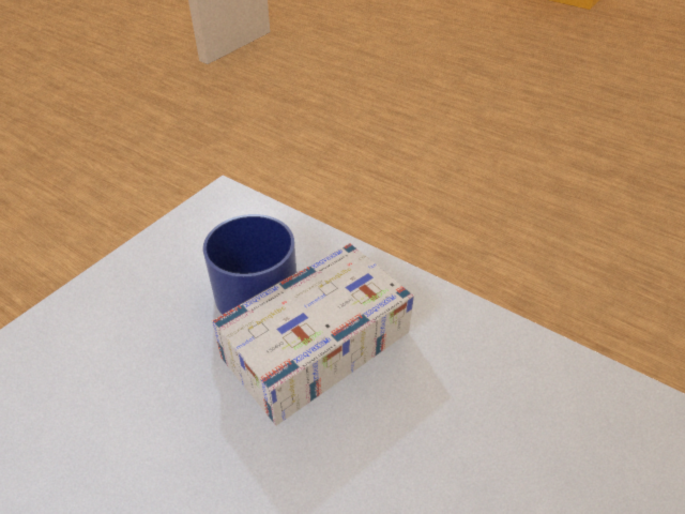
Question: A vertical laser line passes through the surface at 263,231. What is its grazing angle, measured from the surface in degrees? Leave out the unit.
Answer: 0

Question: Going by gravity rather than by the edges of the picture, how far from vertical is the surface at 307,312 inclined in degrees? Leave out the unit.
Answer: 90

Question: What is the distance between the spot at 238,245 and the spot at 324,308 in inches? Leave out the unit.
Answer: 7

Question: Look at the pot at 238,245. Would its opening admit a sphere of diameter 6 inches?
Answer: no

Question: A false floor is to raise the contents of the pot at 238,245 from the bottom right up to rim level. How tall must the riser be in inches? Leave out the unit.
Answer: 3

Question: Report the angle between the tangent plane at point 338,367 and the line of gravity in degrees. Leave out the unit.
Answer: 0

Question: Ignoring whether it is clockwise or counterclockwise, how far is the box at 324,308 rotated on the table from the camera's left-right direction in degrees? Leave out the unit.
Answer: 40

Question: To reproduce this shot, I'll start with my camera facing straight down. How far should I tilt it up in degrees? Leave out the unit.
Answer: 45

